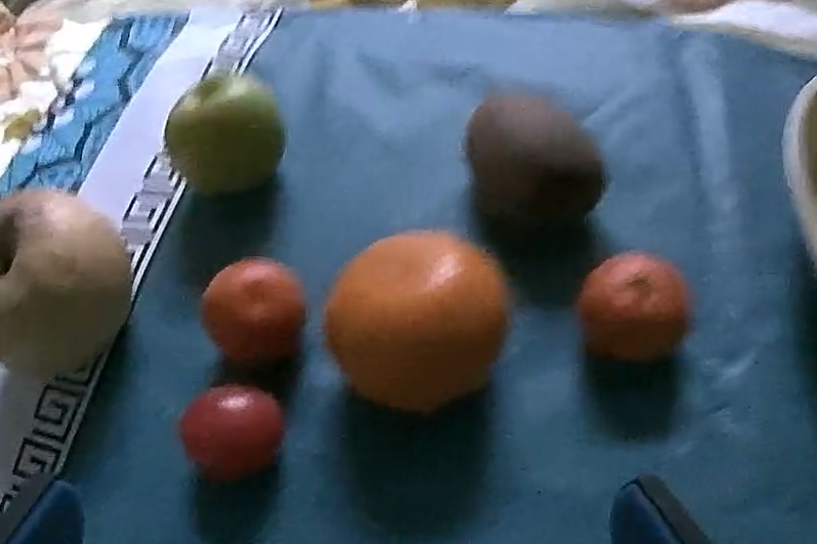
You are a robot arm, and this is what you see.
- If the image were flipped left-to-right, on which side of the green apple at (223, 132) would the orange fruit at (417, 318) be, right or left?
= left
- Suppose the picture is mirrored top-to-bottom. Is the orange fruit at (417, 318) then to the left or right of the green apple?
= right
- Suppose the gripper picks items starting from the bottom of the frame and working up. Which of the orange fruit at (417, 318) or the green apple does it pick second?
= the green apple
